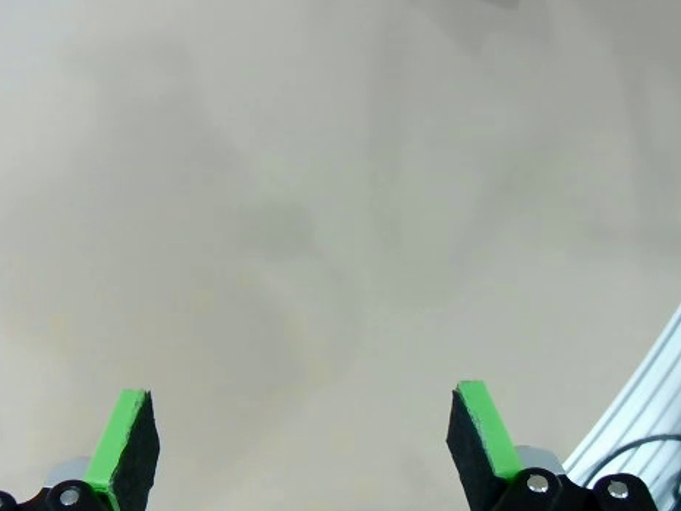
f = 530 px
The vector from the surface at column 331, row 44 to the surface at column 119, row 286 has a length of 20.4 cm.
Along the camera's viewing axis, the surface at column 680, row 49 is 34.3 cm out.
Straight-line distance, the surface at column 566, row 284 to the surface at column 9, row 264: 37.4 cm.
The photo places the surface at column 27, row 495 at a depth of 30.9 cm.
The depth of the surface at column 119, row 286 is 31.4 cm.
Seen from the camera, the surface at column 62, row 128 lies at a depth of 30.8 cm.
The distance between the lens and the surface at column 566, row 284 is 33.7 cm.
